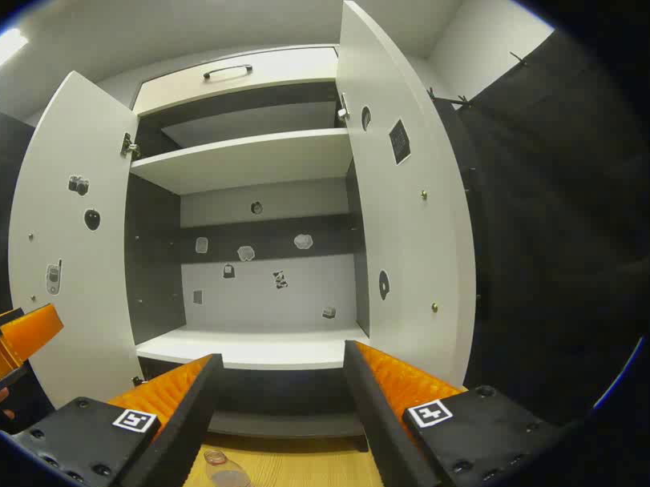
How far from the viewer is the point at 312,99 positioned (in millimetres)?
517

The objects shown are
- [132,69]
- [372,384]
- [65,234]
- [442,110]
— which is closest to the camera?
[372,384]

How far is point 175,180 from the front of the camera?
1.771ft

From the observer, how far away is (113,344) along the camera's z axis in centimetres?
32.6

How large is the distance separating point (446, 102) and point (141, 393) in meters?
1.41

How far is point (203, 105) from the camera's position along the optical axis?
1.498ft

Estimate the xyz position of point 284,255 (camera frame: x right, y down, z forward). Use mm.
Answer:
(-109, 36, 681)

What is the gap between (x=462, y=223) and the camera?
165 mm

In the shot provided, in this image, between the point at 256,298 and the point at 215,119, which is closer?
the point at 215,119

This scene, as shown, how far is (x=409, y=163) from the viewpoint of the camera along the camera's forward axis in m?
0.23

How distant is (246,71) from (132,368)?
2.561 feet

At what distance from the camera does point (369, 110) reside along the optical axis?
1.018ft

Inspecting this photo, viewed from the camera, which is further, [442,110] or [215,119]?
[442,110]

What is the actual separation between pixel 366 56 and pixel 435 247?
284mm

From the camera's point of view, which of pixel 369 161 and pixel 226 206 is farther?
pixel 226 206

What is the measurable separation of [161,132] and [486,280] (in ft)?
4.05

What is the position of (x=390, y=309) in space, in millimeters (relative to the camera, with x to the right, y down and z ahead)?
(89, 97, 321)

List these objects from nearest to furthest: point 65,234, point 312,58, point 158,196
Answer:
point 65,234, point 312,58, point 158,196

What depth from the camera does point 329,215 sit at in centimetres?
69.3

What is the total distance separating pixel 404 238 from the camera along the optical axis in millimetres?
268

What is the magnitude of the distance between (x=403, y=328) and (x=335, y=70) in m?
0.55

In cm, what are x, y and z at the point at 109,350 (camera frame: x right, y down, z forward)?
(-38.8, 23.5, 31.0)

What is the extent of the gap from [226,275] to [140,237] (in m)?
0.27
